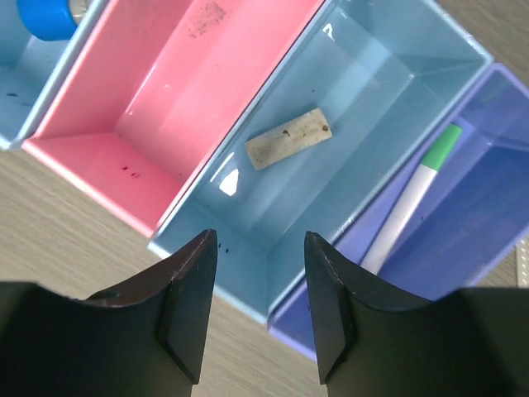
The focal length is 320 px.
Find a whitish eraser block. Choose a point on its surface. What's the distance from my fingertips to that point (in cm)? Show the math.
Where the fingertips would meet: pixel (259, 237), depth ~ 14.9 cm
Whitish eraser block: pixel (289, 138), depth ~ 20.5 cm
Ahead = object depth - fingertip depth = 20.5 - 14.9 = 5.6 cm
Right of the fingertips ~ 1.8 cm
Down from the fingertips ~ -5.6 cm
Straight-line distance = sqrt(ahead**2 + right**2 + down**2) = sqrt(5.6**2 + 1.8**2 + (-5.6)**2) = 8.1 cm
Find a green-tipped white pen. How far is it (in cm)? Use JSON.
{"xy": [413, 198], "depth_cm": 21.5}
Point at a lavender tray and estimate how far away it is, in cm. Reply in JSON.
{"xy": [488, 181], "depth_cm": 20.1}
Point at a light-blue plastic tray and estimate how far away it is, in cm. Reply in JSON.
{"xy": [388, 67], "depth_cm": 20.4}
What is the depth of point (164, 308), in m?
0.072
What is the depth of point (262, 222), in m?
0.234
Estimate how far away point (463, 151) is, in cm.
21.7
